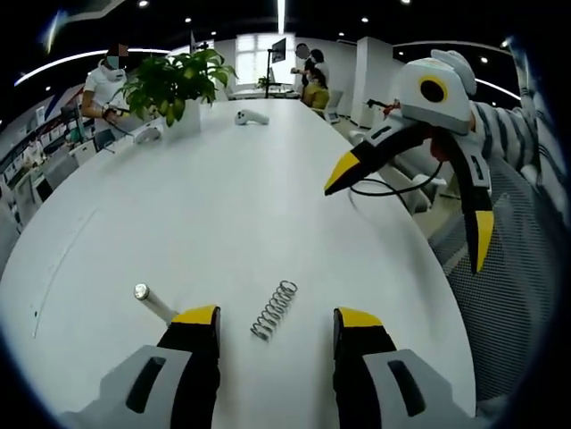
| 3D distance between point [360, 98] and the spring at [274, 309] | 185.1in |
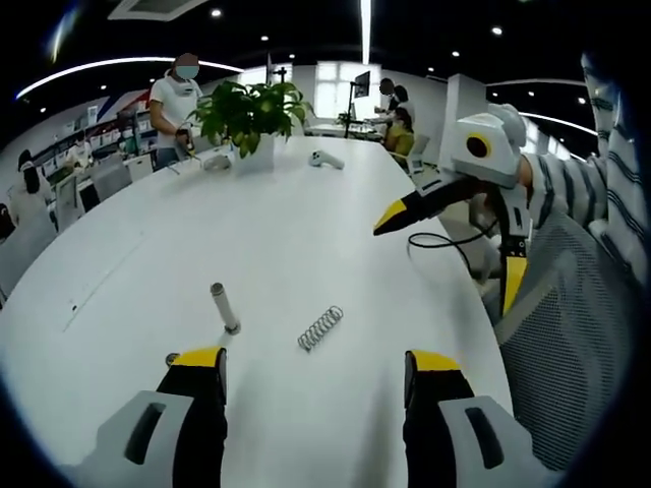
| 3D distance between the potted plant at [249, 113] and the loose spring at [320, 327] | 24.0in |
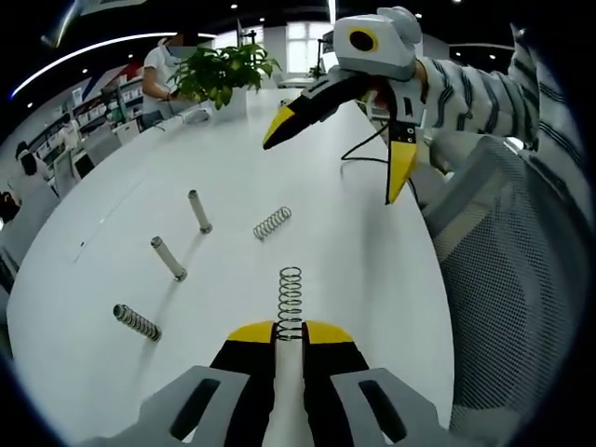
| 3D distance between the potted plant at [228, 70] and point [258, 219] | 23.2in |
